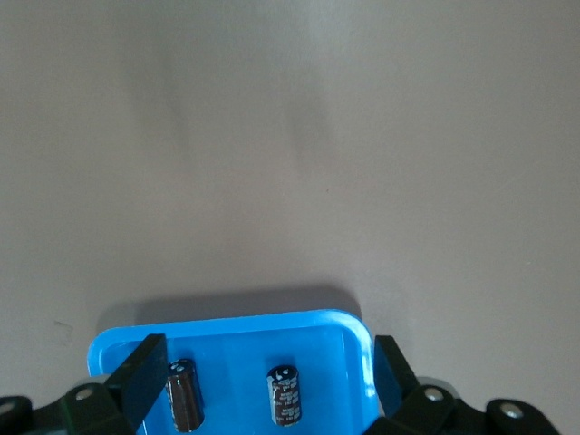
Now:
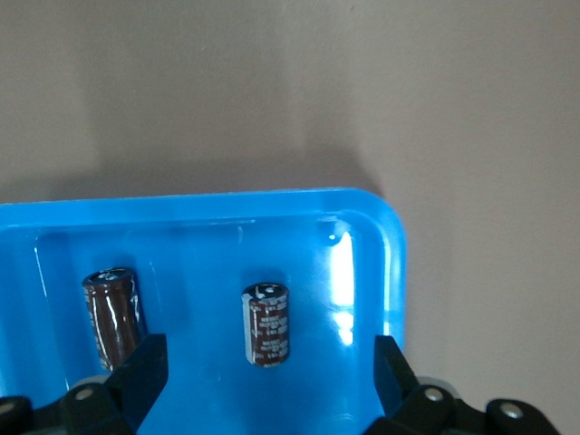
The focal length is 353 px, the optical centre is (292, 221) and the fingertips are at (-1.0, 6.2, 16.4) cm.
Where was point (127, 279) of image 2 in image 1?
[190, 370]
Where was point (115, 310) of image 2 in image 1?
[184, 392]
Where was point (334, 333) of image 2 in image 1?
[332, 398]
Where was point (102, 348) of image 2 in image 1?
[176, 418]
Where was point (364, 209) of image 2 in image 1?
[344, 323]
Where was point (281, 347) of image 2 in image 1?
[295, 412]
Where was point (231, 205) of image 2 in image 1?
[257, 323]
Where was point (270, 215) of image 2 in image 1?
[281, 328]
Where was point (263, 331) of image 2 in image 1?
[282, 402]
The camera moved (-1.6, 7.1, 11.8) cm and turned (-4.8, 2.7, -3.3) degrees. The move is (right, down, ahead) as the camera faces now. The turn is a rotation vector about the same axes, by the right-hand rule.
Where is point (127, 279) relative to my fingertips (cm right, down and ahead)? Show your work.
Match in image 1: (190, 370)
Lens distortion: small
Without the rotation = (190, 370) rotated by (4.8, -2.7, 3.3) degrees = (168, 332)
Shift in y = 332 - 279 = 53 px
Pixels from centre = 332 - 221 = 111 px
Depth = (focal length · move down - pixels from centre · move ahead) / shift = (353 · 7.1 - 111 · 11.8) / 53 = (2506.3 - 1309.8) / 53 = 1196.5 / 53 = 22.6 cm
Right of the camera ≈ -10.7 cm
Down from the camera ≈ 3.8 cm
From the fingertips = (right, down, depth) - fingertips = (-10.7, 3.8, 22.6) - (-1.0, 6.2, 16.4) = (-9.7, -2.4, 6.2) cm
Is that point where the fingertips would close? no
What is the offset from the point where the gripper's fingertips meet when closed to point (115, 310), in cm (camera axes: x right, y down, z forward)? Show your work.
Match in image 1: (184, 392)
Lens distortion: small
Without the rotation = (184, 392) rotated by (4.8, -2.7, 3.3) degrees = (161, 352)
Shift in x = 161 - 115 = 46 px
Pixels from centre = 161 - 292 = -131 px
Depth = (focal length · move right - pixels from centre · move ahead) / shift = (353 · (-1.6) - (-131) · 11.8) / 46 = (-564.8 - (-1545.8)) / 46 = 981 / 46 = 21.3 cm
Right of the camera ≈ -10.8 cm
Down from the camera ≈ 5.5 cm
From the fingertips = (right, down, depth) - fingertips = (-10.8, 5.5, 21.3) - (-1.0, 6.2, 16.4) = (-9.8, -0.7, 4.9) cm
Is that point where the fingertips would close? no
